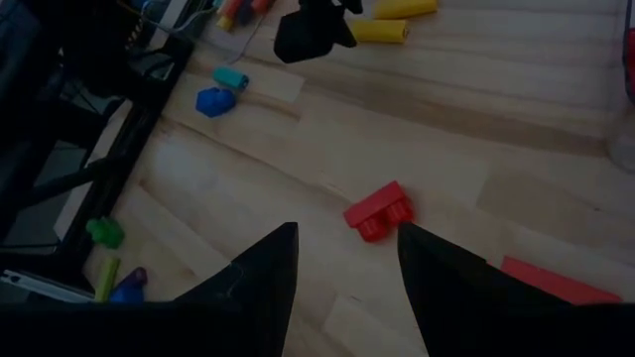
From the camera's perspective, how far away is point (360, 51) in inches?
16.61

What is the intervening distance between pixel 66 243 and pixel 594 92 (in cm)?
82.8

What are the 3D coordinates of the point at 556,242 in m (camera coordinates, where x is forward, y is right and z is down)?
(0.265, 0.194, 0.052)

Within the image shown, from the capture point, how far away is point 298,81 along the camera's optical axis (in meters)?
0.463

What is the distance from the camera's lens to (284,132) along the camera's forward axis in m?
0.450

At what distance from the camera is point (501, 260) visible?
0.918 ft

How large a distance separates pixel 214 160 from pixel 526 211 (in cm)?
41.6

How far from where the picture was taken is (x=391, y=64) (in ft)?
1.289

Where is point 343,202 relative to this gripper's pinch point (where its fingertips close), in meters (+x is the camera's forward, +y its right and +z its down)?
(0.264, 0.016, 0.008)

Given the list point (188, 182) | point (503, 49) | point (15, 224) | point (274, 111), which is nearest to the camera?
point (503, 49)

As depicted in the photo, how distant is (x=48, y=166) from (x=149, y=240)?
20.89 inches

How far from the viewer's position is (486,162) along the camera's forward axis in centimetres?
30.9

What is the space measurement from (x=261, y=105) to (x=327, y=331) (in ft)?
1.061

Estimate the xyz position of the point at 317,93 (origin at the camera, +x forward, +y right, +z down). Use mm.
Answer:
(439, -4, -116)

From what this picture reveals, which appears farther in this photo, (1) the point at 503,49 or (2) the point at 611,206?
(1) the point at 503,49

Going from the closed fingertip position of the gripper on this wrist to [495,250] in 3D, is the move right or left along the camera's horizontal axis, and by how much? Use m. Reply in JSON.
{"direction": "right", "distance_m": 0.144}

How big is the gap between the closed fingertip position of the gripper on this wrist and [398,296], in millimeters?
235

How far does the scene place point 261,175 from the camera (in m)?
0.448

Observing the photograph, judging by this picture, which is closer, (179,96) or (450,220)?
(450,220)

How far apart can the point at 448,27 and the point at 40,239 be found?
0.880 meters

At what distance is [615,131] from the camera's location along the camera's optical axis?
266 mm

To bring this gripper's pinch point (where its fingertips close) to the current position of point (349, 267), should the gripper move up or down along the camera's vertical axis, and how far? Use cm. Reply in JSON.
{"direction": "down", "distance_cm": 7.5}

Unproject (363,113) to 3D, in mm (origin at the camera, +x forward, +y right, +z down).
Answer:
(393, 53, -80)

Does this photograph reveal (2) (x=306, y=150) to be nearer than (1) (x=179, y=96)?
Yes

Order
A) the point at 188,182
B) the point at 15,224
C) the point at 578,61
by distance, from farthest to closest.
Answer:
1. the point at 15,224
2. the point at 188,182
3. the point at 578,61

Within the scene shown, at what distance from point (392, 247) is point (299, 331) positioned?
0.140m

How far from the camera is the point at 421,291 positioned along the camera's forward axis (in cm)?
8.9
